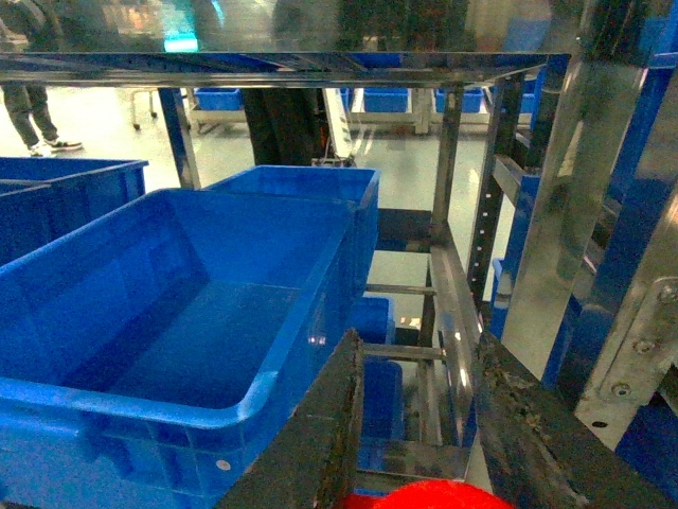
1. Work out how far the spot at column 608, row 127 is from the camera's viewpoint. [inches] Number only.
8.6
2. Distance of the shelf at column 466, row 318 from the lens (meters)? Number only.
0.670
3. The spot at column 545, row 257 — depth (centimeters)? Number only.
26.4
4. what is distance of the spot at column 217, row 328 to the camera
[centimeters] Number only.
62.1
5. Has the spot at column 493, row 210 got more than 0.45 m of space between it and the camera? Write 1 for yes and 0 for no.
1
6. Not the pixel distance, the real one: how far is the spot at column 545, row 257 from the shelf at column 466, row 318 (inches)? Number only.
16.6
